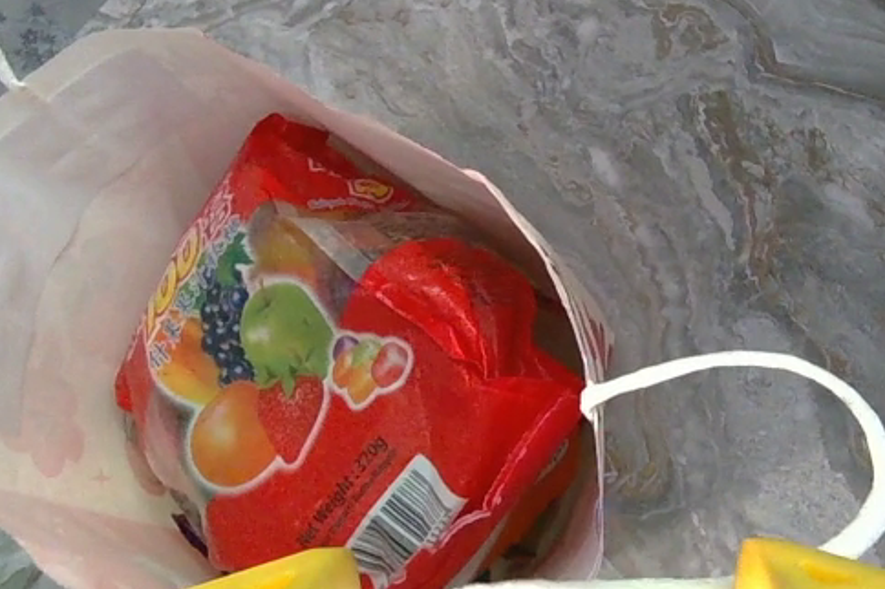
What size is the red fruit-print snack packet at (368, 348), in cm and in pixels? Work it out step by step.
Actual size ≈ 13.9 cm
Endpoints: (221, 569), (456, 219)
Size in pixels = √((456 - 221)² + (569 - 219)²) = 422 px
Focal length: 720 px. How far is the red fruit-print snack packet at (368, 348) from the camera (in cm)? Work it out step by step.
Distance from the camera = focal length × actual size / size in pixels = 720 × 13.9 / 422 = 23.7 cm
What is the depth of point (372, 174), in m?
0.264
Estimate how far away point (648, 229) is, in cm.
46.0
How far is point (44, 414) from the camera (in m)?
0.255
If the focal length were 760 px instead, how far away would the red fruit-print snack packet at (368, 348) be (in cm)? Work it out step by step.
Distance from the camera = focal length × actual size / size in pixels = 760 × 13.9 / 422 = 25.0 cm
